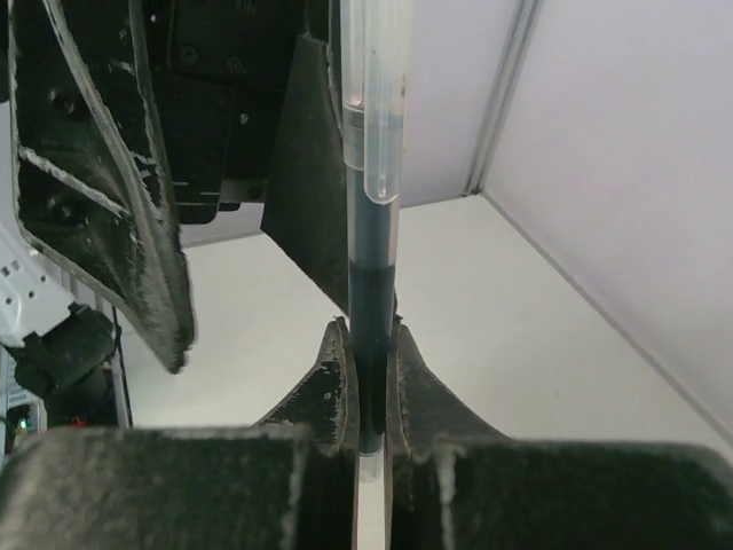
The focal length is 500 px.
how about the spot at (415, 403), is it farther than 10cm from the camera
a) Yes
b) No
b
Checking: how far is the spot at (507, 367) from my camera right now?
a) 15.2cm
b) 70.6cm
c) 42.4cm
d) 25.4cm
b
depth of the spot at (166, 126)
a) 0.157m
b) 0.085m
a
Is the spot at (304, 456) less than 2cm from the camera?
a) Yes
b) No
b
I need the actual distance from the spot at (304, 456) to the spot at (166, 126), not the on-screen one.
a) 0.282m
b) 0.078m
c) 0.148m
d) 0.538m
c
